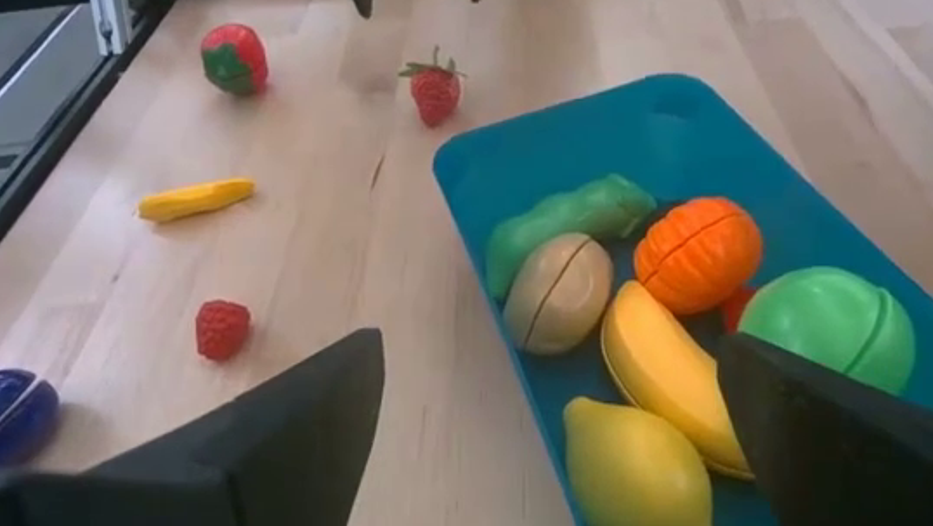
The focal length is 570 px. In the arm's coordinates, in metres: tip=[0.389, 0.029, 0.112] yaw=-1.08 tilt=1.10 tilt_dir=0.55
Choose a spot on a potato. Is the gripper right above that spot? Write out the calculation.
Potato: pixel (559, 297)
Where the gripper would land: (572, 514)
Error right in the image ~ 0.001 m
Error up in the image ~ 0.083 m
Image right, in the arm's axes = (cos(yaw), sin(yaw)) = (cos(-1.08), sin(-1.08)) = (0.471, -0.882)
Image up, in the arm's axes = (-sin(yaw), cos(yaw)) = (0.882, 0.471)
Move = error right * image right + error up * image up = 0.001 * (0.471, -0.882) + 0.083 * (0.882, 0.471) = (0.074, 0.038) m
Goal = tip + move = (0.389, 0.029) + (0.074, 0.038) = (0.463, 0.067) m
Length of the move = sqrt(0.074**2 + 0.038**2) = 0.083 m
Lined up (within 0.02 m)? 0.083 >= 0.02, so no
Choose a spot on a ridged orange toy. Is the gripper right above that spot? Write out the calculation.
Ridged orange toy: pixel (698, 254)
Where the gripper would land: (572, 514)
Error right in the image ~ 0.057 m
Error up in the image ~ 0.096 m
Image right, in the arm's axes = (cos(yaw), sin(yaw)) = (cos(-1.08), sin(-1.08)) = (0.471, -0.882)
Image up, in the arm's axes = (-sin(yaw), cos(yaw)) = (0.882, 0.471)
Move = error right * image right + error up * image up = 0.057 * (0.471, -0.882) + 0.096 * (0.882, 0.471) = (0.112, -0.005) m
Goal = tip + move = (0.389, 0.029) + (0.112, -0.005) = (0.501, 0.024) m
Length of the move = sqrt(0.112**2 + (-0.005)**2) = 0.112 m
Lined up (within 0.02 m)? 0.112 >= 0.02, so no
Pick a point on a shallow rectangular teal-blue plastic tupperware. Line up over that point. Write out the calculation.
Shallow rectangular teal-blue plastic tupperware: pixel (654, 131)
Where the gripper would land: (572, 514)
Error right in the image ~ 0.053 m
Error up in the image ~ 0.173 m
Image right, in the arm's axes = (cos(yaw), sin(yaw)) = (cos(-1.08), sin(-1.08)) = (0.471, -0.882)
Image up, in the arm's axes = (-sin(yaw), cos(yaw)) = (0.882, 0.471)
Move = error right * image right + error up * image up = 0.053 * (0.471, -0.882) + 0.173 * (0.882, 0.471) = (0.178, 0.035) m
Goal = tip + move = (0.389, 0.029) + (0.178, 0.035) = (0.567, 0.064) m
Length of the move = sqrt(0.178**2 + 0.035**2) = 0.181 m
Lined up to begin with (within 0.02 m)? 0.181 >= 0.02, so no
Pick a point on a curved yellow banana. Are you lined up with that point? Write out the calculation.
Curved yellow banana: pixel (663, 368)
Where the gripper would land: (572, 514)
Error right in the image ~ 0.037 m
Error up in the image ~ 0.055 m
Image right, in the arm's axes = (cos(yaw), sin(yaw)) = (cos(-1.08), sin(-1.08)) = (0.471, -0.882)
Image up, in the arm's axes = (-sin(yaw), cos(yaw)) = (0.882, 0.471)
Move = error right * image right + error up * image up = 0.037 * (0.471, -0.882) + 0.055 * (0.882, 0.471) = (0.066, -0.007) m
Goal = tip + move = (0.389, 0.029) + (0.066, -0.007) = (0.455, 0.022) m
Length of the move = sqrt(0.066**2 + (-0.007)**2) = 0.066 m
Lined up (within 0.02 m)? 0.066 >= 0.02, so no
